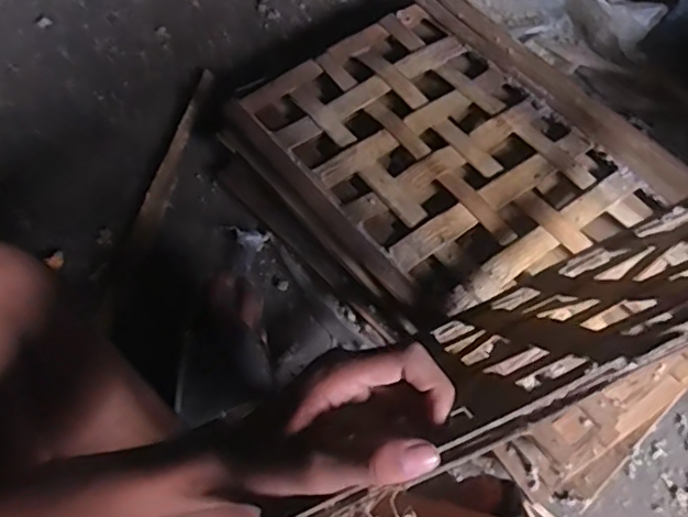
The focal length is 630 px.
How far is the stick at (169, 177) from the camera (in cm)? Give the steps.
Endpoints: (211, 71), (130, 262)
True span ≈ 25.9 cm
Span in the image = √((211 - 130)² + (262 - 71)²) = 207 px
Depth = focal length · true span / span in the image = 630 · 25.9 / 207 = 78.8 cm
